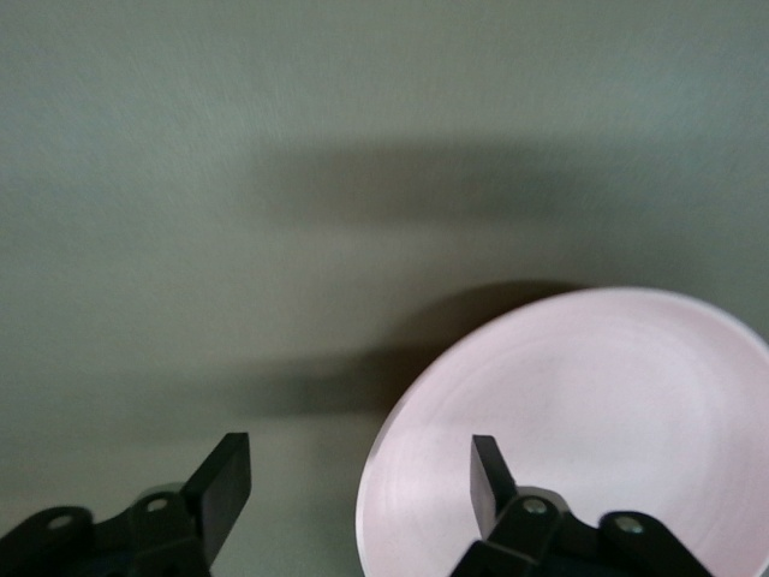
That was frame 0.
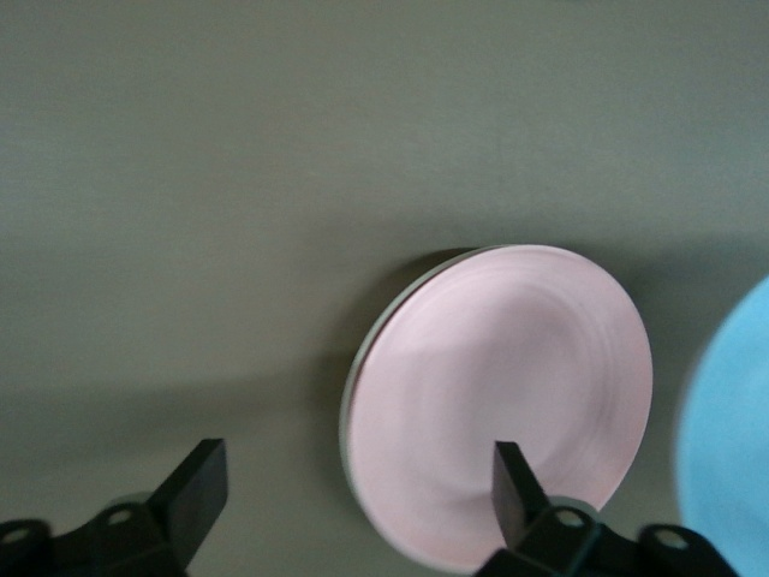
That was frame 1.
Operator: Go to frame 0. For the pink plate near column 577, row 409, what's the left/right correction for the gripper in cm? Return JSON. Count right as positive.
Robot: {"right_cm": 9.9}
